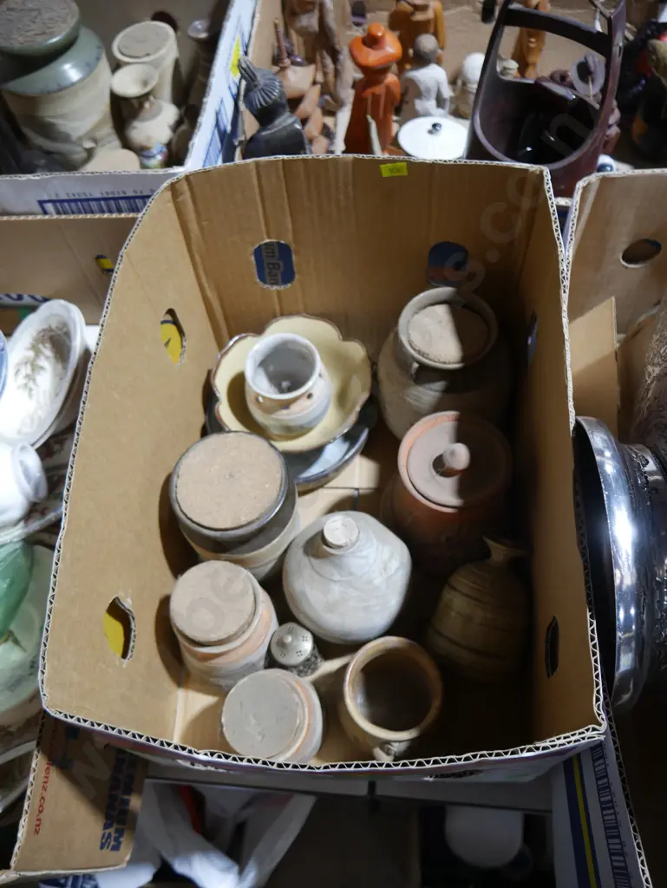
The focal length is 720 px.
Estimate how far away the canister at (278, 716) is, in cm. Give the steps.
Endpoints: (220, 718), (323, 718)
Real size ≈ 9.7 cm
Apparent size = 323 − 220 = 103 px
Distance from the camera = focal length × real size ÷ apparent size = 720 × 9.7 ÷ 103 = 67.8 cm
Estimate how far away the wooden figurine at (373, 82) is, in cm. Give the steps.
Endpoints: (377, 22), (370, 154)
Real size ≈ 18.7 cm
Apparent size = √((377 − 370)² + (154 − 22)²) = 132 px
Distance from the camera = focal length × real size ÷ apparent size = 720 × 18.7 ÷ 132 = 102.0 cm
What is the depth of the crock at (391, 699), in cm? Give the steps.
Endpoints: (391, 636), (391, 761)
Real size ≈ 12.1 cm
Apparent size = 761 − 636 = 125 px
Distance from the camera = focal length × real size ÷ apparent size = 720 × 12.1 ÷ 125 = 69.7 cm
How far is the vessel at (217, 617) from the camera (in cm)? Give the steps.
Endpoints: (223, 561), (223, 690)
Real size ≈ 12.9 cm
Apparent size = 690 − 561 = 129 px
Distance from the camera = focal length × real size ÷ apparent size = 720 × 12.9 ÷ 129 = 72.0 cm
